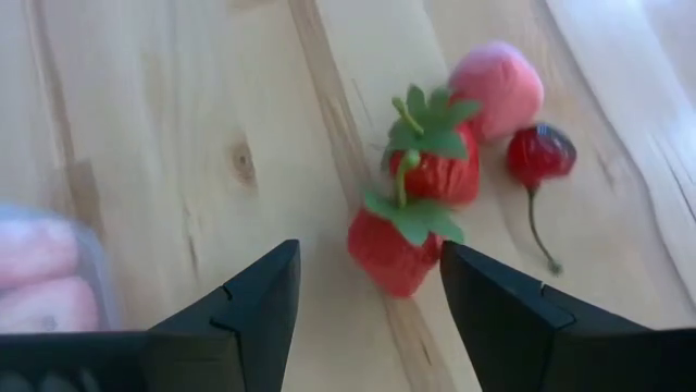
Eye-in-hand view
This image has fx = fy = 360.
which way in the cam pic up or down so the jaws face the cherry located at (539, 152)
(A) down
(B) up
=> (B)
How much more must the gripper move forward for its fingers to be level with the cherry located at (539, 152)?
=> 2.0 cm
lateral delta fingertips to the cherry located at (539, 152)
(A) right: 5.4 cm
(B) left: 5.4 cm
=> (A)
